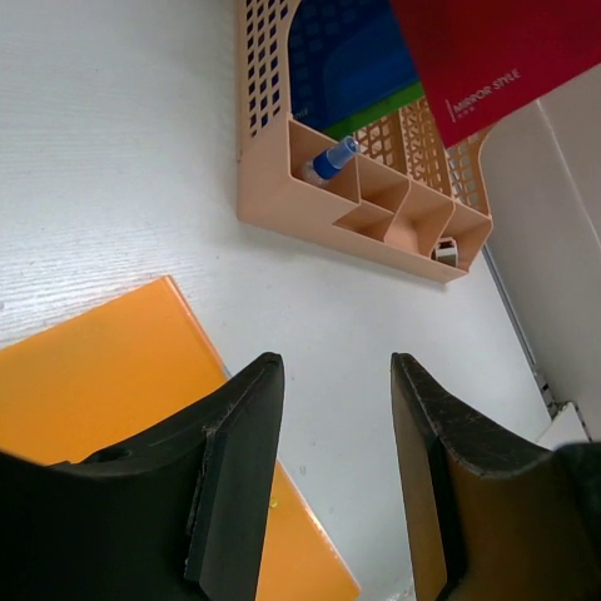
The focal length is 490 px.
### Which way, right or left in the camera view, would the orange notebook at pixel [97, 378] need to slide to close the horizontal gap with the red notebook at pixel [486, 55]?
right

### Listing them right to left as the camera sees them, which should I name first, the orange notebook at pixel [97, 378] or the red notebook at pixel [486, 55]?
the red notebook

